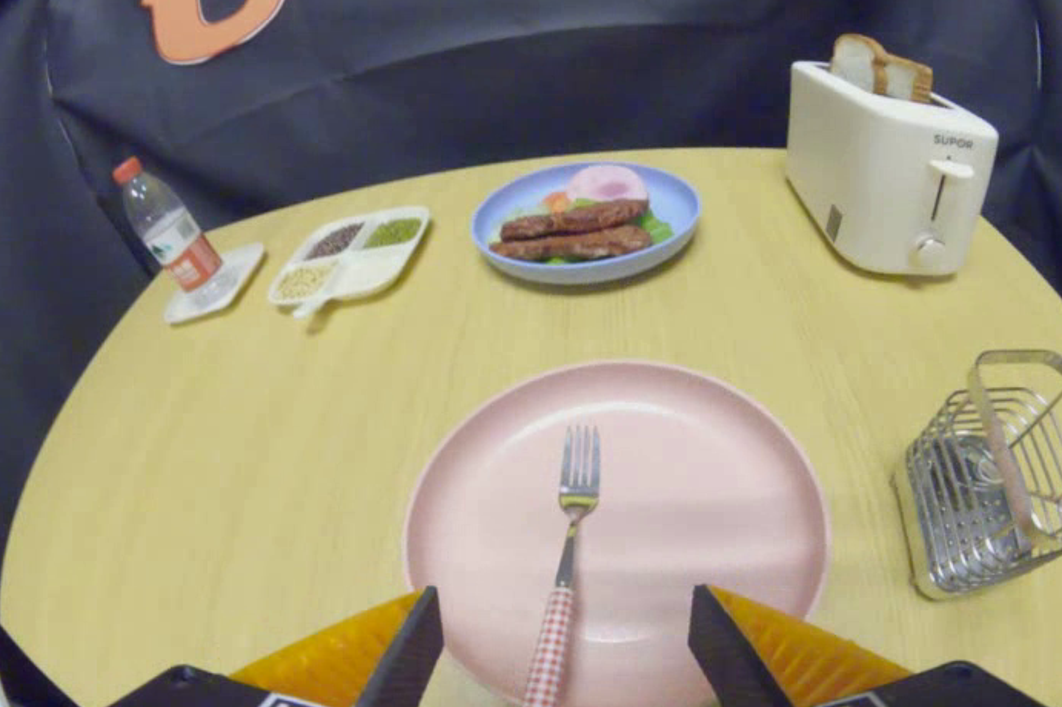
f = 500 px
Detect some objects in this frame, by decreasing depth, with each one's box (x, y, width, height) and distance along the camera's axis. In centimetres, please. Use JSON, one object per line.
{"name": "small white tray", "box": [164, 243, 100, 83], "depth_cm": 48.4}
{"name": "white divided sauce dish", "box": [269, 206, 161, 112], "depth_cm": 44.2}
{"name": "blue plate", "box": [472, 160, 229, 126], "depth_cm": 43.6}
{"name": "grilled meat", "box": [501, 198, 148, 43], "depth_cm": 37.7}
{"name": "grilled meat", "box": [490, 224, 162, 37], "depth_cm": 35.7}
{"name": "white toaster", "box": [785, 61, 212, 214], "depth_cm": 27.7}
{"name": "bread slice", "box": [830, 32, 103, 71], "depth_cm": 26.6}

